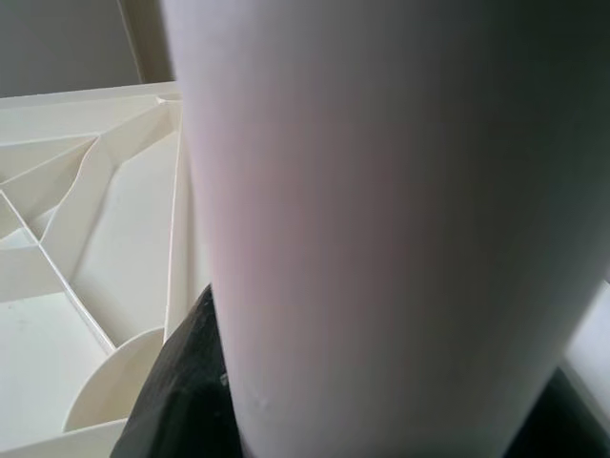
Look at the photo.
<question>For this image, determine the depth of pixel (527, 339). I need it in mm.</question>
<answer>60 mm</answer>
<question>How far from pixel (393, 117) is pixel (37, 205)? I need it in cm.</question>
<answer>29.6 cm</answer>
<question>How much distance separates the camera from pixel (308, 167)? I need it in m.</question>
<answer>0.048 m</answer>
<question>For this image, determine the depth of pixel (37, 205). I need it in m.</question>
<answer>0.265 m</answer>
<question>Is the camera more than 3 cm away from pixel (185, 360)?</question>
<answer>yes</answer>
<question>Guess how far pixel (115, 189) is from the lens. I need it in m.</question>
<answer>0.278 m</answer>
